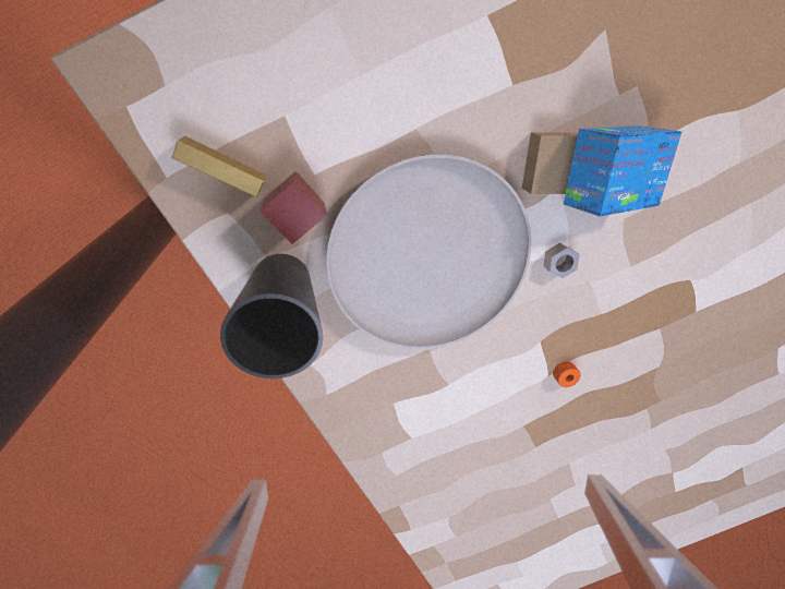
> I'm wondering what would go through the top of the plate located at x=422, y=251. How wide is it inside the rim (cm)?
17
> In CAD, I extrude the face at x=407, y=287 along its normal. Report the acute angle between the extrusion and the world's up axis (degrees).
0
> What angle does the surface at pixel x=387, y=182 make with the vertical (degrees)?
69
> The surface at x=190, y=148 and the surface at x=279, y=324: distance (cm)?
14
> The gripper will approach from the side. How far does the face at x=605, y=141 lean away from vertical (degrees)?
21
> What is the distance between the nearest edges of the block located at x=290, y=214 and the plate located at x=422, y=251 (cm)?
1
